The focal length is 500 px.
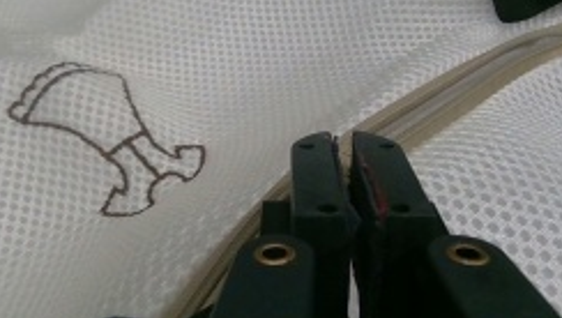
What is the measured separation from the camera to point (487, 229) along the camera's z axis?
0.12 m

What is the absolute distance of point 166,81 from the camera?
23.1 centimetres

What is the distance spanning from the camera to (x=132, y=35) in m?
0.24

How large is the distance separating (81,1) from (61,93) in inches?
3.69

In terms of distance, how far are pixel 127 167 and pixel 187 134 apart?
2.9 centimetres

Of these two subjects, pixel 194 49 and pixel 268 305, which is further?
pixel 194 49

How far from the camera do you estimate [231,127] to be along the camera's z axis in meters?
0.22

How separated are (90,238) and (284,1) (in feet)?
0.44

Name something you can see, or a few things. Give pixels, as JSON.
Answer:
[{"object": "zipper", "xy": [450, 97]}]

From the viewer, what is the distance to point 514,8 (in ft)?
0.63

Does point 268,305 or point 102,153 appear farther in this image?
point 102,153

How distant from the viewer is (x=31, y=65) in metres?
0.22

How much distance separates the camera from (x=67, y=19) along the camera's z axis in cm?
27.2

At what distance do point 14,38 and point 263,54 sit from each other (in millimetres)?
133

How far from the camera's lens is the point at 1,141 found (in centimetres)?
19.9

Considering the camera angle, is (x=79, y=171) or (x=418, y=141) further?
(x=79, y=171)

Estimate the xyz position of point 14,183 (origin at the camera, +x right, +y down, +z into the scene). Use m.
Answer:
(-0.102, 0.009, 0.193)

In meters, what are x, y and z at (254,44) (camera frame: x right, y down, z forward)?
(-0.012, -0.053, 0.231)
